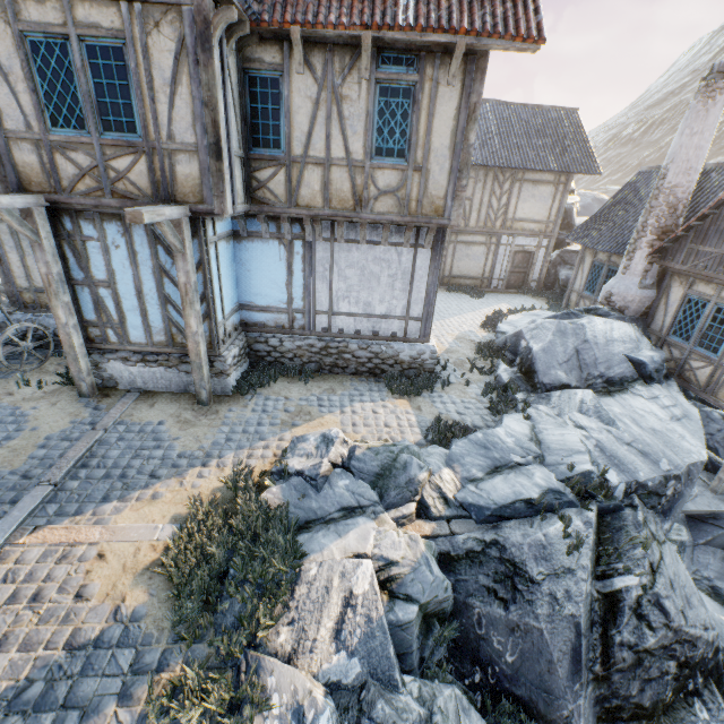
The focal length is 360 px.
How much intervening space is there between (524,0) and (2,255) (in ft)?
41.7

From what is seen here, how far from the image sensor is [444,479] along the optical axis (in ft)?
20.1

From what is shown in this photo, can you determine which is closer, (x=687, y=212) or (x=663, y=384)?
(x=663, y=384)

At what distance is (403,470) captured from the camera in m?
5.99

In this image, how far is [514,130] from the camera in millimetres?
17375

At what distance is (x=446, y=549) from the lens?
5301 millimetres

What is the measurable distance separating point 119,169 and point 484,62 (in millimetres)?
6859

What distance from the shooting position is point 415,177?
291 inches

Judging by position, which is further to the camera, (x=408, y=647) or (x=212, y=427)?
(x=212, y=427)

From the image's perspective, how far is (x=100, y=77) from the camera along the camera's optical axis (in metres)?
5.80

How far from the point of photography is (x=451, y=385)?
970 centimetres

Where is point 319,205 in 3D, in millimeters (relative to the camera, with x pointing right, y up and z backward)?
(-897, 3312, -7652)

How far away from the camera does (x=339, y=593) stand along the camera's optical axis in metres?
4.29

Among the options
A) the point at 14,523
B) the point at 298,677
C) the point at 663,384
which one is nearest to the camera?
the point at 298,677

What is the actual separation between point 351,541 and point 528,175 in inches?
726

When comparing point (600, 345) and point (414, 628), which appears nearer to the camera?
point (414, 628)

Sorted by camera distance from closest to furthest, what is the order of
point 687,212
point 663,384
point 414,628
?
point 414,628 < point 663,384 < point 687,212

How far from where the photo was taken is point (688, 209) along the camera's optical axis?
12.1 meters

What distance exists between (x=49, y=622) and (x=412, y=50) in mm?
9887

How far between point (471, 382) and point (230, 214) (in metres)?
7.12

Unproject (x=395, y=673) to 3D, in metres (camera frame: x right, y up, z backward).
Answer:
(0.35, -3.26, -3.78)

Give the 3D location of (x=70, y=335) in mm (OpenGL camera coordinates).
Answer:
(-5947, 543, -7391)

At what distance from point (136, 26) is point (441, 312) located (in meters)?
12.4
